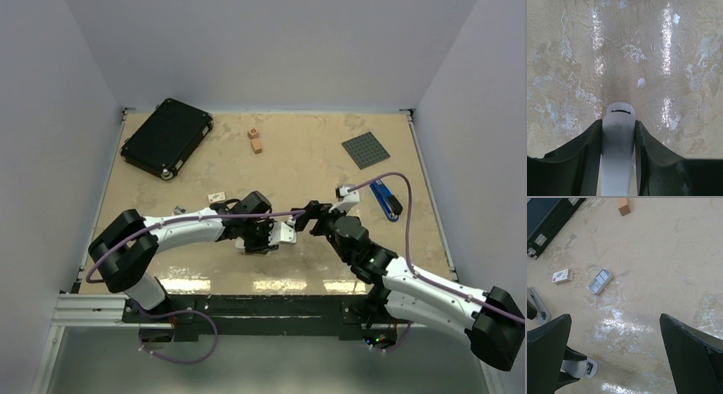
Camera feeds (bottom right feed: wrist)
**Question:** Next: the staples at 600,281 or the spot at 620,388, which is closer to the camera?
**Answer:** The spot at 620,388 is closest.

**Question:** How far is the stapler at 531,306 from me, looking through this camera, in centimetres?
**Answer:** The stapler at 531,306 sits about 35.4 centimetres away.

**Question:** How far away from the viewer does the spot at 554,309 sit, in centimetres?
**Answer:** Depth: 39.3 centimetres.

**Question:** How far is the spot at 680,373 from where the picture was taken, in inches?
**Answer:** About 4.1 inches.

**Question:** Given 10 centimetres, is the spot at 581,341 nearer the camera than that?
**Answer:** No

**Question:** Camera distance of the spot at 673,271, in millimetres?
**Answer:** Estimated at 302 millimetres.

